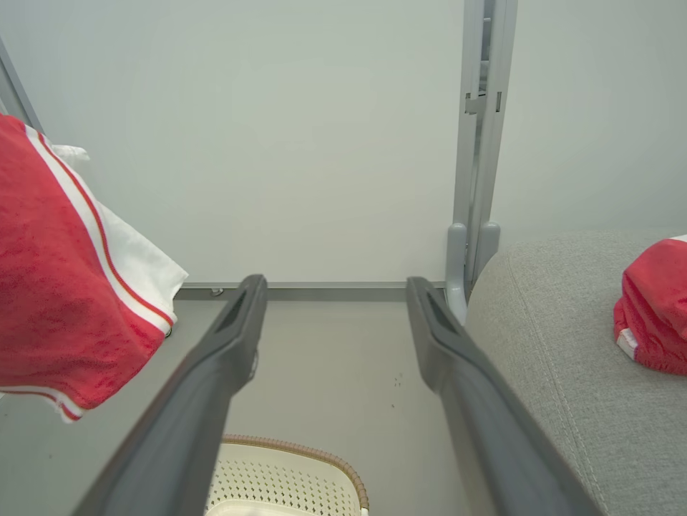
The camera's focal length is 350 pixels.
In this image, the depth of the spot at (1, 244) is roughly 15 centimetres.
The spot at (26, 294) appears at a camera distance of 16 centimetres.
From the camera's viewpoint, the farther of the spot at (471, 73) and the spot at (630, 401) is the spot at (471, 73).
